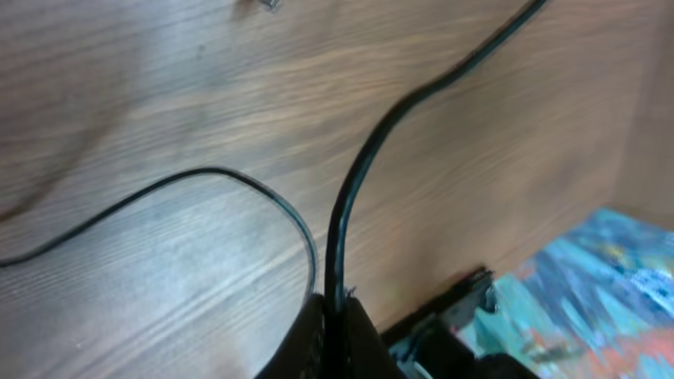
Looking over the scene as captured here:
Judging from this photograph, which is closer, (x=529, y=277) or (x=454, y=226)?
(x=454, y=226)

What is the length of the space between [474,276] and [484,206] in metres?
0.121

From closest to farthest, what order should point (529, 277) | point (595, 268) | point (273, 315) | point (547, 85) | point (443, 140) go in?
point (273, 315)
point (443, 140)
point (547, 85)
point (595, 268)
point (529, 277)

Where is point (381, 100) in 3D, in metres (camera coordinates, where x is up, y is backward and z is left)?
(0.086, -0.329, -0.042)

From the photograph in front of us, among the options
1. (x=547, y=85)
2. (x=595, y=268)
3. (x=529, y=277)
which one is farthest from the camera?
(x=529, y=277)

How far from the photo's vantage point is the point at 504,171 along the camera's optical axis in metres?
0.479

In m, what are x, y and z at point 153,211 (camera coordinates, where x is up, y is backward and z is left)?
(-0.016, -0.259, 0.140)

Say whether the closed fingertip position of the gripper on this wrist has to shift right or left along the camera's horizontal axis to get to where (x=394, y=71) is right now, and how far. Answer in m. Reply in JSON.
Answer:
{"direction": "right", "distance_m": 0.054}

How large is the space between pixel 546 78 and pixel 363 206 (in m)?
0.310

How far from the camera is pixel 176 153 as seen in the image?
0.252 metres

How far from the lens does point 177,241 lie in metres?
0.277

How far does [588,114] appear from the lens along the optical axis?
0.540 m

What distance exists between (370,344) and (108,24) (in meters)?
0.241

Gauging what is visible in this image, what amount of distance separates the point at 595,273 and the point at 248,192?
0.916 metres

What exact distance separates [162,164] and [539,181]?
0.533 metres

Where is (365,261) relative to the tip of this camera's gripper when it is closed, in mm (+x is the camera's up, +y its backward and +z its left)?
(-50, -305, -33)

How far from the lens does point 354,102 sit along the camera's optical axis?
12.38 inches

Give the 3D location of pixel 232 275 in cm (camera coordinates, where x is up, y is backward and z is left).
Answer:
(-7.9, -31.5, 9.8)

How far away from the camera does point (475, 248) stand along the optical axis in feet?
1.687

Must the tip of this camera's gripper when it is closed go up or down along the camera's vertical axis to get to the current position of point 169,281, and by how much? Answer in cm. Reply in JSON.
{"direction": "down", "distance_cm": 4.3}

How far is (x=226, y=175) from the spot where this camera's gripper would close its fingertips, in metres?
0.208

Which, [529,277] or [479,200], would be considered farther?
[529,277]

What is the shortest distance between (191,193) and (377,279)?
251 millimetres

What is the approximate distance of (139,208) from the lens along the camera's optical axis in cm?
25.3

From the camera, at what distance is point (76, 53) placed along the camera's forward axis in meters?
0.203

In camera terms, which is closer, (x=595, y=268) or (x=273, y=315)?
(x=273, y=315)

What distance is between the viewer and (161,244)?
0.271 m
